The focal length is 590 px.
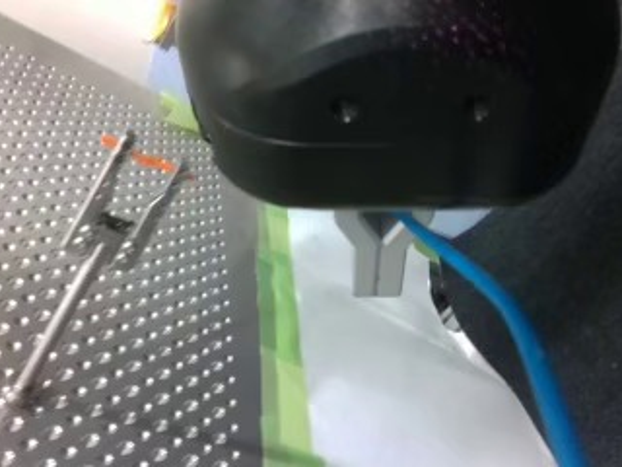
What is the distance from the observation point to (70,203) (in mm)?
469

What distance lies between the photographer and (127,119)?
24.48 inches

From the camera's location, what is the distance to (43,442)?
1.012 ft

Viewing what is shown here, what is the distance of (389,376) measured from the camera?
1.828 ft

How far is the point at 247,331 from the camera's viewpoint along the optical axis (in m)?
0.471

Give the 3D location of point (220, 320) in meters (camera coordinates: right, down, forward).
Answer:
(-0.071, 0.068, 0.463)

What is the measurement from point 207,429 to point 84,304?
0.381ft

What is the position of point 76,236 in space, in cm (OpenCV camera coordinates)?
(-10.4, 0.1, 26.8)

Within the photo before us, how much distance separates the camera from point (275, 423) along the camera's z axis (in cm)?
41.3

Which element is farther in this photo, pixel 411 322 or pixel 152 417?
pixel 411 322

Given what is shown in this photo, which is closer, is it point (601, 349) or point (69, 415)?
point (69, 415)

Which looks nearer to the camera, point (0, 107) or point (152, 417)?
point (152, 417)

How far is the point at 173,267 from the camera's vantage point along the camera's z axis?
1.573 feet

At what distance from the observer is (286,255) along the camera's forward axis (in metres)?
0.600

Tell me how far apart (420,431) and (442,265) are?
379 mm

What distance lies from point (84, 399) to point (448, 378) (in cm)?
41.2

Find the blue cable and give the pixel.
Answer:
(516,329)

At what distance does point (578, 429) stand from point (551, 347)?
96mm
